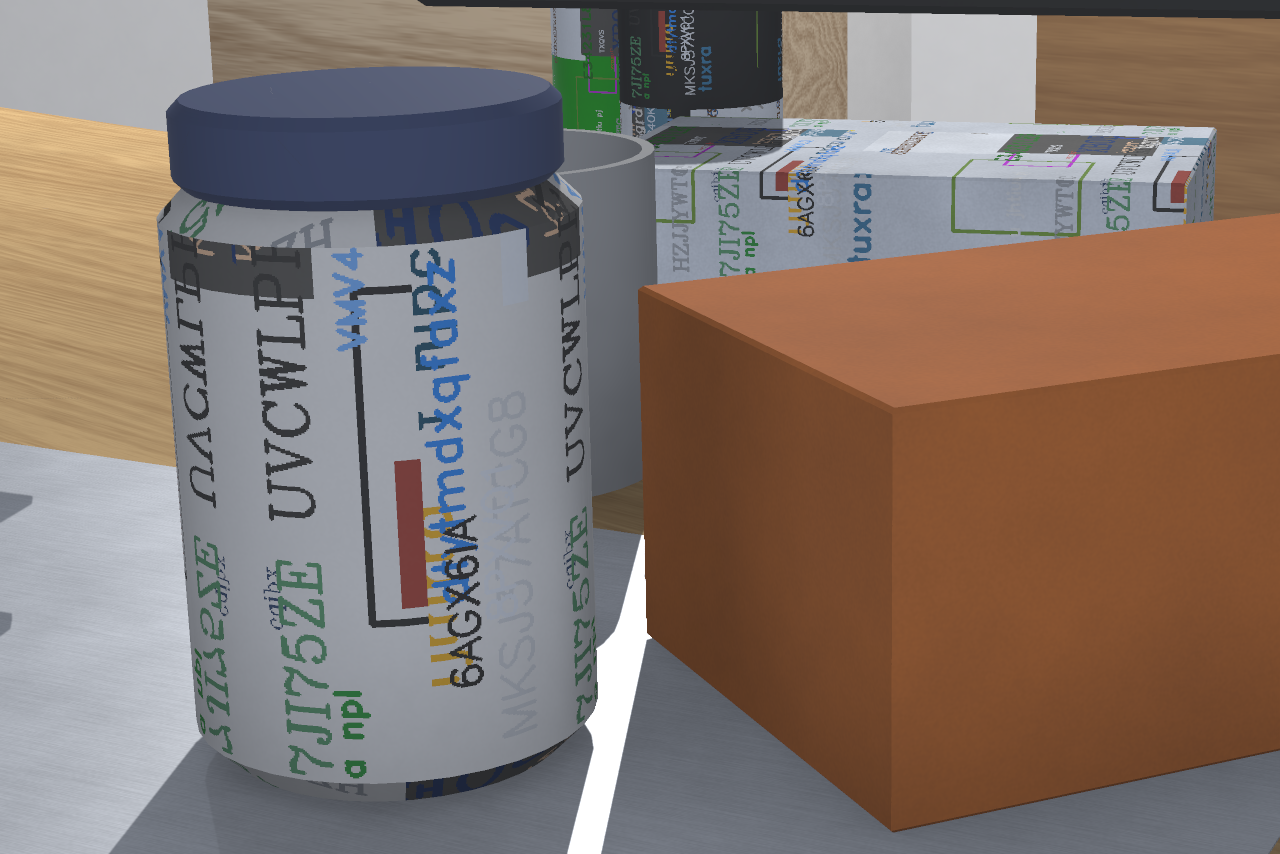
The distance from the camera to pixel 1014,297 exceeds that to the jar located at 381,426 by 6.0 cm.
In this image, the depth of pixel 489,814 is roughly 41.1 cm.
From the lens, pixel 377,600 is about 40.1 cm away.
